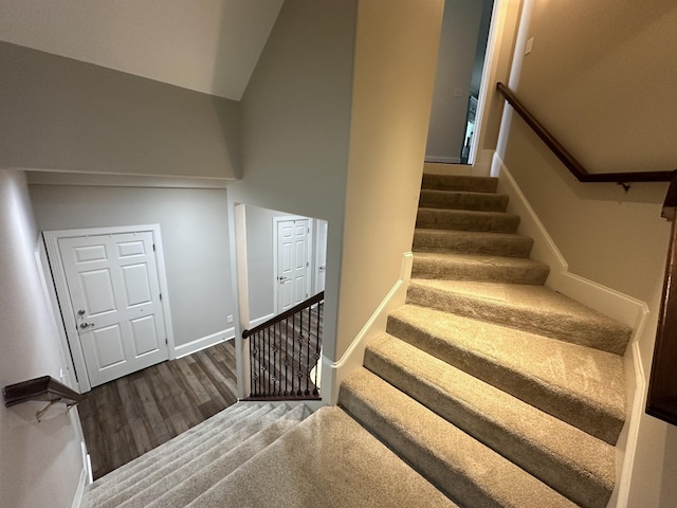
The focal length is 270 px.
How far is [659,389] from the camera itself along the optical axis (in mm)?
521

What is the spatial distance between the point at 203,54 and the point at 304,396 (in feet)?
7.91

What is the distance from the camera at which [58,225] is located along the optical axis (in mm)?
2805

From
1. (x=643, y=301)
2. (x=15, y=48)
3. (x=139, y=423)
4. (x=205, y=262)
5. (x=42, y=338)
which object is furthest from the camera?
(x=205, y=262)

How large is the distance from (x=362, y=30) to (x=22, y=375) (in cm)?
229

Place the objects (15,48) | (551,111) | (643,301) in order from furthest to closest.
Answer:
(551,111)
(643,301)
(15,48)

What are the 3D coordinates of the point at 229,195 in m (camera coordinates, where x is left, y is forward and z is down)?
(0.99, 2.43, -0.53)

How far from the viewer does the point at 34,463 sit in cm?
121

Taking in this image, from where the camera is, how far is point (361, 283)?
5.70ft

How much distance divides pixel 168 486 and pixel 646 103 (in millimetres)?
3662

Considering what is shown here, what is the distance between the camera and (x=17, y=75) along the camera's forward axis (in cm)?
122

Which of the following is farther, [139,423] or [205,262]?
[205,262]

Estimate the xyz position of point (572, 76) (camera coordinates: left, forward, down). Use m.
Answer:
(-1.76, 2.02, -1.33)

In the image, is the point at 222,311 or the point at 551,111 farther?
the point at 222,311

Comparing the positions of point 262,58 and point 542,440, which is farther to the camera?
point 262,58

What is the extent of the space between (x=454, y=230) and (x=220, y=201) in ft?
10.5

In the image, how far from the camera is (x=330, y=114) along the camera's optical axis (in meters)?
1.44

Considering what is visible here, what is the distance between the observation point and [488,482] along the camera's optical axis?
1218 millimetres

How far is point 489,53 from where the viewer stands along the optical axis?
303 centimetres

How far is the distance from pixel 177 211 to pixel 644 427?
4.39 meters

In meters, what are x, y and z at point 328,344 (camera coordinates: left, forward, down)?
(0.07, 1.76, 0.59)

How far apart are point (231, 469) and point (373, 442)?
86 cm

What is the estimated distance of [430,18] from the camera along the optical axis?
165 cm
